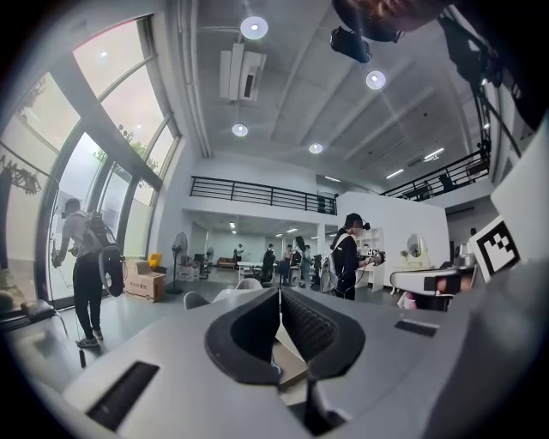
For the surface at <231, 162> and the surface at <247, 241>, whose distance to the camera is larger? Answer: surface at <247, 241>
How far off is the surface at <242, 201> from whoever took this picture? Measure in feet. Number only. Answer: 14.7
Is it more than 40 feet from the camera to the surface at <321, 197>? Reply YES or NO. Answer: NO.
Compare the depth of the surface at <233, 175> and the surface at <383, 214>. Which is farther? Answer: surface at <233, 175>
What's the range from the camera to the surface at <361, 131>? Measure in feet. Number only. Answer: 14.0
